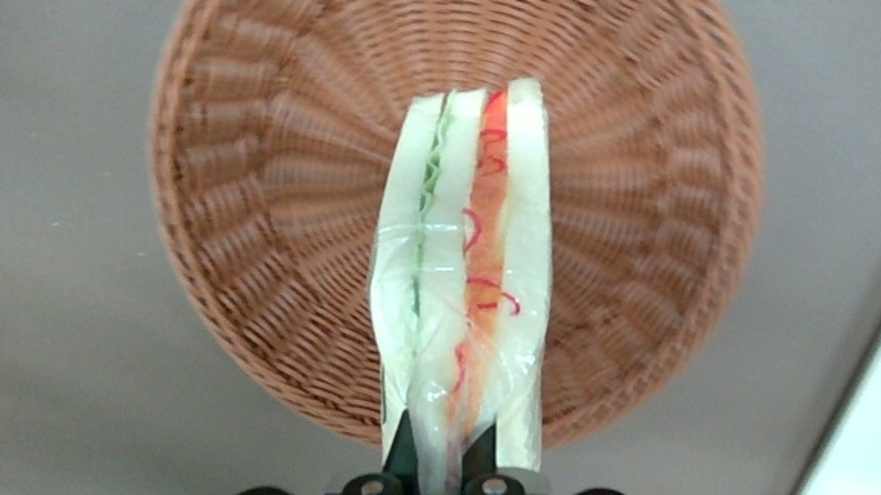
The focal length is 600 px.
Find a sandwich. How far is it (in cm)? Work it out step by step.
Location: (460, 271)
Opposite edges: (377, 343), (545, 343)
Apparent size = 545 − 377 = 168 px
Physical size ≈ 4.3 cm
Depth = focal length × physical size ÷ apparent size = 600 × 4.3 ÷ 168 = 15.4 cm
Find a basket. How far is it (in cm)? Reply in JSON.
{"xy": [277, 102], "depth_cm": 31.6}
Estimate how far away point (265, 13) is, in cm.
28.3
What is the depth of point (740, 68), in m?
0.26
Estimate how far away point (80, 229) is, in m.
0.36
